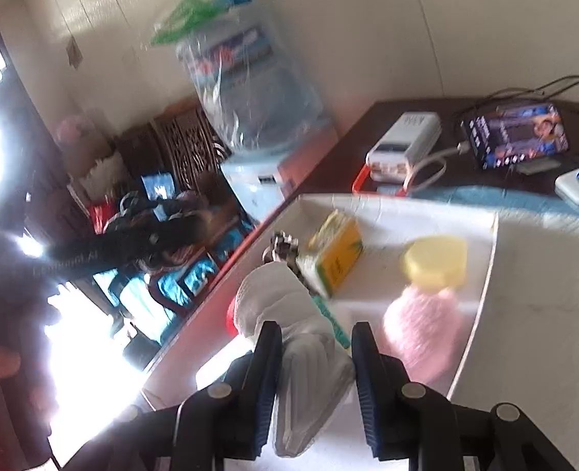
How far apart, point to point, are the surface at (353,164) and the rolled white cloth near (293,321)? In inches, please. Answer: 16.3 inches.
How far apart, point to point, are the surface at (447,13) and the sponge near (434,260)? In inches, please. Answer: 22.9 inches.
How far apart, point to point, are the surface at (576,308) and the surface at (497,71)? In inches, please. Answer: 22.4 inches.
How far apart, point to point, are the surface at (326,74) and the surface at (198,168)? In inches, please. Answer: 28.7 inches.
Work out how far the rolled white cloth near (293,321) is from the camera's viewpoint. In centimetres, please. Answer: 14.1 centimetres.
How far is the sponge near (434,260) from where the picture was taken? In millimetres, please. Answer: 255 millimetres.
